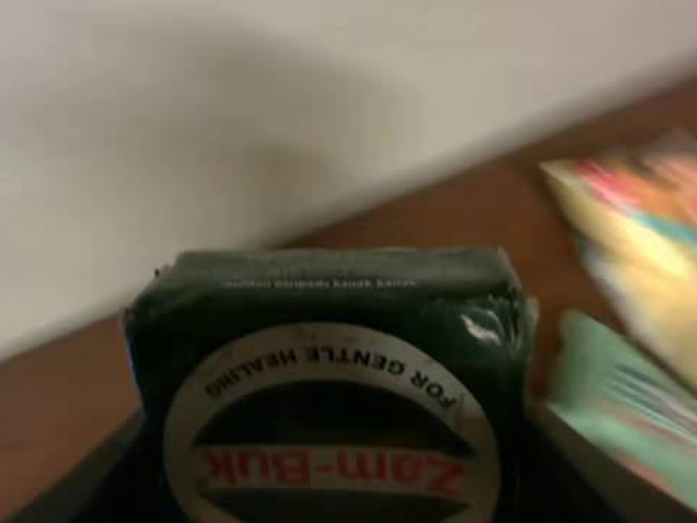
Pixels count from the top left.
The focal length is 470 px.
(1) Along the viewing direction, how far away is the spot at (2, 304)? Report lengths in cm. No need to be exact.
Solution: It's roughly 24 cm from the lens.
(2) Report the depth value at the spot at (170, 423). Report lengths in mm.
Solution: Somewhere near 72 mm.
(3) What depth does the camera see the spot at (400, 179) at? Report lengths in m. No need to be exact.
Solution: It's roughly 0.33 m from the lens.
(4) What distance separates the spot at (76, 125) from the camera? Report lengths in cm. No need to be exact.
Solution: It's 18 cm away.
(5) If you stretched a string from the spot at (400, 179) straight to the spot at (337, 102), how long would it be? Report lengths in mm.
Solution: Around 104 mm, point to point.
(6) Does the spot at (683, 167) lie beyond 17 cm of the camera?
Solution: yes
